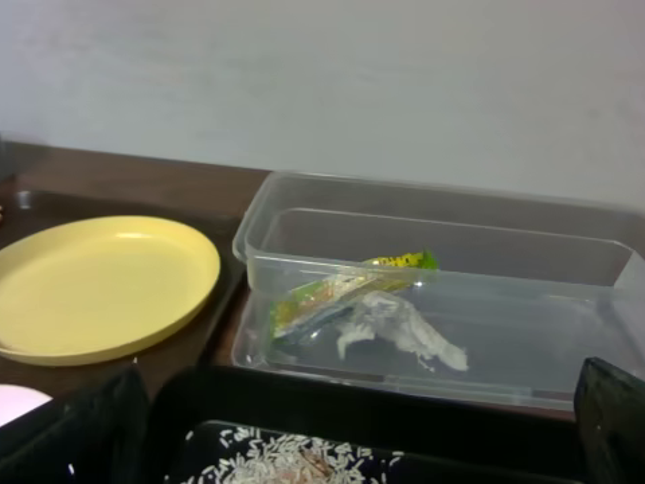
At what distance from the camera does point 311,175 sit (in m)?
0.354

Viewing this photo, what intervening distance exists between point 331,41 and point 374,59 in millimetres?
56

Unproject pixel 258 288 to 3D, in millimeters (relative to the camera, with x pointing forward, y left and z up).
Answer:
(281, 40, -30)

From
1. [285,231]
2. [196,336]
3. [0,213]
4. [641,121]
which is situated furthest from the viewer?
[641,121]

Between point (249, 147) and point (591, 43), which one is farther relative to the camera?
point (249, 147)

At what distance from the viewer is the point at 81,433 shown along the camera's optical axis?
3.21 inches

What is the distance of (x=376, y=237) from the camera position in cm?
37.6

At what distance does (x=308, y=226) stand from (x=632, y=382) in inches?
12.25

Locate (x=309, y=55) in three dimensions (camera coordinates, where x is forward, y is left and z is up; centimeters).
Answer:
(53.5, 1.5, 22.8)

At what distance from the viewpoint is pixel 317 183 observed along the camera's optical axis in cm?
35.7

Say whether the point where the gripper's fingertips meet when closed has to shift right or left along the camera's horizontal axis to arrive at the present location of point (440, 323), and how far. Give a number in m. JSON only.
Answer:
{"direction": "right", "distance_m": 0.072}

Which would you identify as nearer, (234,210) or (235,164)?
(234,210)

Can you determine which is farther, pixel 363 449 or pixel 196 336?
pixel 196 336

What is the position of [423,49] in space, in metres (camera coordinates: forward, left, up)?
(0.511, -0.122, 0.230)

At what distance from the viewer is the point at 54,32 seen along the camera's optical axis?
1.864 feet

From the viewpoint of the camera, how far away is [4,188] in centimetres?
53.0

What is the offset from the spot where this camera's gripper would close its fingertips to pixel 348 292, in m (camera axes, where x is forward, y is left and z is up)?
(0.186, -0.011, 0.002)

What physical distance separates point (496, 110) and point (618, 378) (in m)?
0.521

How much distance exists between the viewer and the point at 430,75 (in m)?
0.524

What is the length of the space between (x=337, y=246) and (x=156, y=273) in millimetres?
160

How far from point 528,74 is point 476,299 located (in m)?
0.371

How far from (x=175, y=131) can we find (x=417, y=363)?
472 millimetres

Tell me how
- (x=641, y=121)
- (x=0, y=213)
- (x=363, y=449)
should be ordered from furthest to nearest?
(x=641, y=121)
(x=0, y=213)
(x=363, y=449)

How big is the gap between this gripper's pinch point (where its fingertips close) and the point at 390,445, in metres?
0.187

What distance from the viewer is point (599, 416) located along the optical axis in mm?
79

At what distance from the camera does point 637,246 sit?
0.331 m

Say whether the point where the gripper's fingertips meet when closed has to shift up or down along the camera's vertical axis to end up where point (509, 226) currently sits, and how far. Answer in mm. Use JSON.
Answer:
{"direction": "up", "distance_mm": 47}
